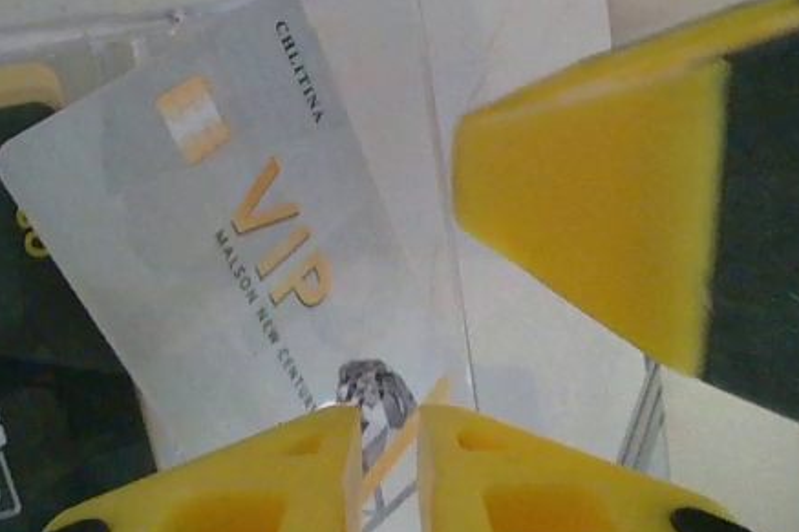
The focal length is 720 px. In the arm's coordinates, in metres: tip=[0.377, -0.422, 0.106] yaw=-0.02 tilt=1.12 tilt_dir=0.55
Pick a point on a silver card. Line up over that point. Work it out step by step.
Silver card: pixel (247, 247)
Where the gripper would land: (238, 414)
Offset right in the picture ≈ 0.000 m
Offset up in the picture ≈ 0.025 m
Picture right, in the arm's axes = (cos(yaw), sin(yaw)) = (cos(-0.02), sin(-0.02)) = (1.000, -0.020)
Picture up, in the arm's axes = (-sin(yaw), cos(yaw)) = (0.020, 1.000)
Move = offset right · picture right + offset up · picture up = 0.000 · (1.000, -0.020) + 0.025 · (0.020, 1.000) = (0.001, 0.025) m
Target = tip + move = (0.377, -0.422) + (0.001, 0.025) = (0.378, -0.397) m
Distance to move = √(0.001² + 0.025²) = 0.025 m
Lined up already (within 0.02 m)? 0.025 ≥ 0.02, so no
